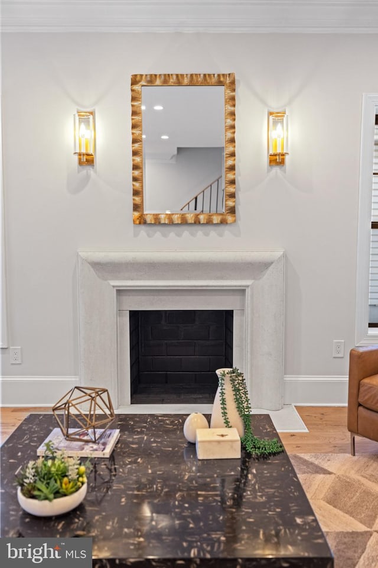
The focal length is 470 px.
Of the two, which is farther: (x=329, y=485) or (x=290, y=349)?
(x=290, y=349)

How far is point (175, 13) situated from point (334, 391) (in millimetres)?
2898

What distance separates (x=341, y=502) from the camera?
2.20 m

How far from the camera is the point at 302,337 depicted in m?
3.48

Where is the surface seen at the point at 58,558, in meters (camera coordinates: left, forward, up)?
(0.35, 1.26, -0.73)

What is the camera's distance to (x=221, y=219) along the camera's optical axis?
11.1 feet

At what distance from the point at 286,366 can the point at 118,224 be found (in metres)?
1.61

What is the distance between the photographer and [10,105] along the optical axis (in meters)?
3.34

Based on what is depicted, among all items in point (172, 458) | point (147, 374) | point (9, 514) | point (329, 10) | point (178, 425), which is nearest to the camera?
point (9, 514)

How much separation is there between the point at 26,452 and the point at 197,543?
85 centimetres

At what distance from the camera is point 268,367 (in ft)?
11.2

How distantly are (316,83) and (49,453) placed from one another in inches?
116

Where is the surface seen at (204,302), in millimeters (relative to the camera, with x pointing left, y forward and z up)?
(-110, 3461, -136)

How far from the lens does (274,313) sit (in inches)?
133

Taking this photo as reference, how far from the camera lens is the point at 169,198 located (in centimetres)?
337

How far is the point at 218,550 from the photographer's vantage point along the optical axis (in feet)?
4.09

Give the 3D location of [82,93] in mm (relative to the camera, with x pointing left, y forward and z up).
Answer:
(746, 3320, 1341)

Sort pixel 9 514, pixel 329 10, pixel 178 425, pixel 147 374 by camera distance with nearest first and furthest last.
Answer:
pixel 9 514 → pixel 178 425 → pixel 329 10 → pixel 147 374

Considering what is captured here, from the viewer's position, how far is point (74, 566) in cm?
123

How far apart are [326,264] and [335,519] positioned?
1.84 metres

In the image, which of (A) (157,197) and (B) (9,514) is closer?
(B) (9,514)

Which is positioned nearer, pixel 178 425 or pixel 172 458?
pixel 172 458

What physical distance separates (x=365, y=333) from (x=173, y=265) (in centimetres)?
150
